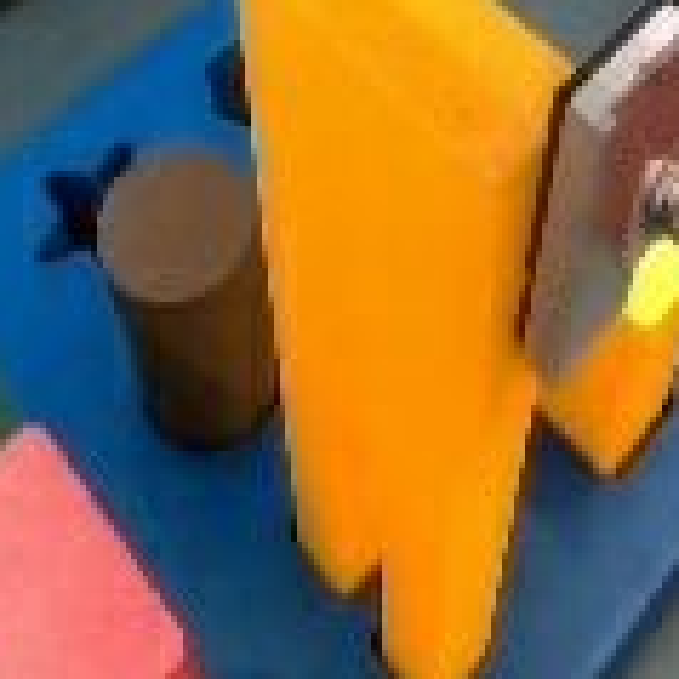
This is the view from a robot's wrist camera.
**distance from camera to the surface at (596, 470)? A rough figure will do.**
10 inches.

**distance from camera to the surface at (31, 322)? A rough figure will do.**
11 inches.

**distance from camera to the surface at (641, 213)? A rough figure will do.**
5 inches.

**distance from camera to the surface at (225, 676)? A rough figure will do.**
9 inches.

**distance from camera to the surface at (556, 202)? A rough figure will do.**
4 inches.

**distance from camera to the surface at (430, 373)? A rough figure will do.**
6 inches.

